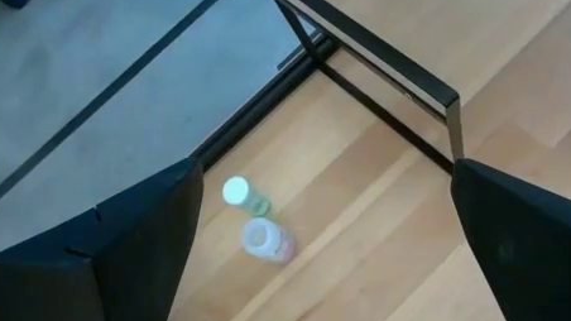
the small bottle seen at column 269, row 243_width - 3.2cm
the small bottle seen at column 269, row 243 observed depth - 35.4cm
